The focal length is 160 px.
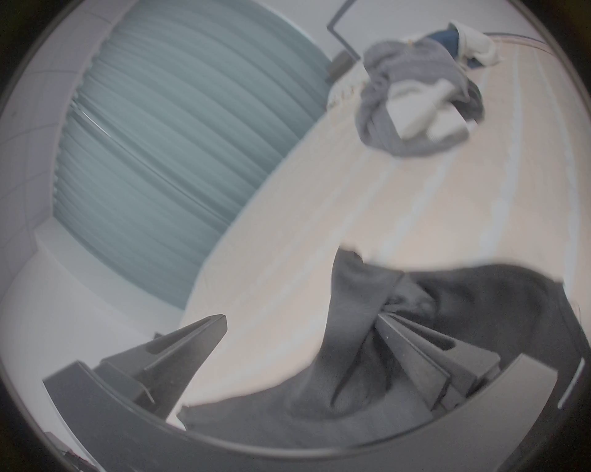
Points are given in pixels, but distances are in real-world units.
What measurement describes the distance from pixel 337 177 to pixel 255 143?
44.90 inches

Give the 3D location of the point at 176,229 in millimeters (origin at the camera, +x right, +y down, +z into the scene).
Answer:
(-1186, -70, 1368)

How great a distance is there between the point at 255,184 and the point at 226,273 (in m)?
0.994

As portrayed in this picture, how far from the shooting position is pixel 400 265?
12.5 centimetres

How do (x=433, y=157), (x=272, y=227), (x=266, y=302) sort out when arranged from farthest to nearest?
1. (x=272, y=227)
2. (x=266, y=302)
3. (x=433, y=157)

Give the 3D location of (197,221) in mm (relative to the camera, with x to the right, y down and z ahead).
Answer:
(-931, -143, 1377)

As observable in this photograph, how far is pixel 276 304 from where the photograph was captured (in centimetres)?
22.9

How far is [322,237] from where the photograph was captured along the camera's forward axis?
0.771 feet

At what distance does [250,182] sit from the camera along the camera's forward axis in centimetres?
130.9

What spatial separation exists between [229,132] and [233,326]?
133.1 centimetres

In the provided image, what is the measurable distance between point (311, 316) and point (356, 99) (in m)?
0.816

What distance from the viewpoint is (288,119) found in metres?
1.108

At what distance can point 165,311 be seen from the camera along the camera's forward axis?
5.632 ft

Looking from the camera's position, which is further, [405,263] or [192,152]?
[192,152]

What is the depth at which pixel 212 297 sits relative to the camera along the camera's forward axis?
1.658 ft

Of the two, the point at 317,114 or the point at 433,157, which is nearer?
the point at 433,157

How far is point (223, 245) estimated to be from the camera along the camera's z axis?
90.3 centimetres

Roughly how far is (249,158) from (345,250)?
4.248ft

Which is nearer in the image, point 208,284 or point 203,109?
point 208,284

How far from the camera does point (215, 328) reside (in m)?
0.075

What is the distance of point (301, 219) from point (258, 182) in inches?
45.15

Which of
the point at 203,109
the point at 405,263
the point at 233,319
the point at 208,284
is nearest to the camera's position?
the point at 405,263

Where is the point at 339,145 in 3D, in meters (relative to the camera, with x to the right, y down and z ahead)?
(0.118, -0.242, 0.385)
